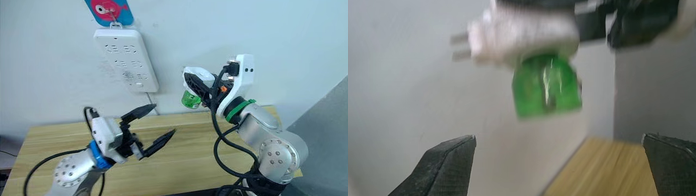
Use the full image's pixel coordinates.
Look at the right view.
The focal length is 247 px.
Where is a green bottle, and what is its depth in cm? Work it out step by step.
Pixel: (546, 86)
Edge pixels: (541, 55), (550, 113)
Size in pixels = sqrt((550 - 541)**2 + (113 - 55)**2) = 59 px
Physical size ~ 3.0 cm
Depth = focal length * physical size / size in pixels = 247 * 3.0 / 59 = 12.6 cm
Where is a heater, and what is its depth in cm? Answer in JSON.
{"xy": [521, 35], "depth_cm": 11.5}
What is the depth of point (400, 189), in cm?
6.5
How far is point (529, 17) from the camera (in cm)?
11.5
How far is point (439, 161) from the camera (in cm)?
7.2
